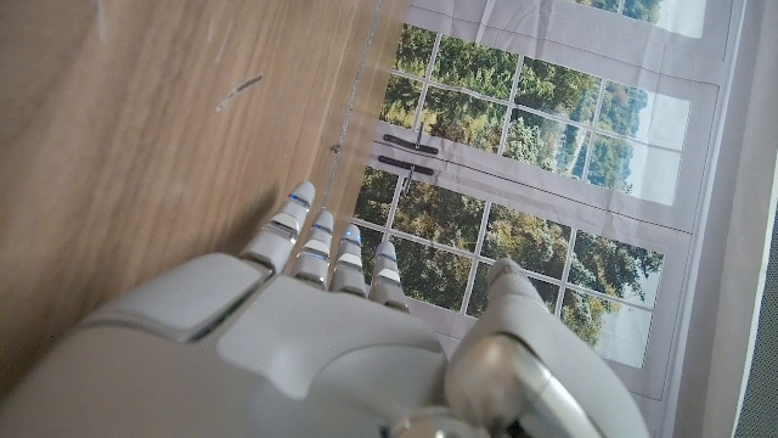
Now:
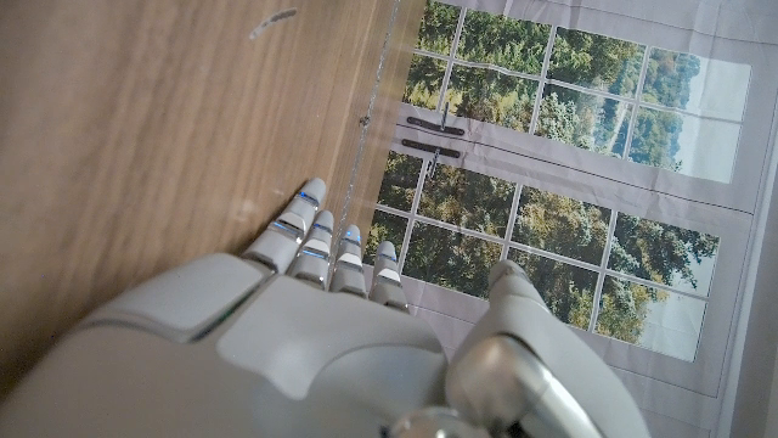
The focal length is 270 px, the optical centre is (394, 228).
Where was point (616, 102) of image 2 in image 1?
[576, 129]
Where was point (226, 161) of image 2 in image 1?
[193, 216]
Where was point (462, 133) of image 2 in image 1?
[436, 152]
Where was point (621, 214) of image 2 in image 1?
[580, 232]
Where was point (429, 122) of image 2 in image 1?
[405, 140]
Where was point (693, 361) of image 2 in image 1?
[641, 368]
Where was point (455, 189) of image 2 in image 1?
[428, 205]
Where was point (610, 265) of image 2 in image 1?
[570, 279]
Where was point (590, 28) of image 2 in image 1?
[553, 59]
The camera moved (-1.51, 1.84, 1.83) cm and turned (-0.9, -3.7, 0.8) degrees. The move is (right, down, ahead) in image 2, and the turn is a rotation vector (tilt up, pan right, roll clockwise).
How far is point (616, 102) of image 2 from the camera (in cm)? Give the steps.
Same point in image 1: (576, 129)
Lens distortion: small, but non-square pixels can throw off triangulation
Depth by eye ~ 56.3 cm
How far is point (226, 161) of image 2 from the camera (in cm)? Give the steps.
Same point in image 1: (193, 216)
Lens distortion: small
Corrected for the turn = (193, 216) rotated by (0.9, 3.7, -0.8) degrees = (219, 215)
Parallax in y = 215 - 161 = 54 px
Pixels from centre = 215 - 228 = -13 px
Depth = (focal length * move down - pixels from centre * move ahead) / parallax = (270 * 1.84 - (-13) * 1.83) / 54 = (496.8 - (-23.79)) / 54 = 520.59 / 54 = 9.6 cm
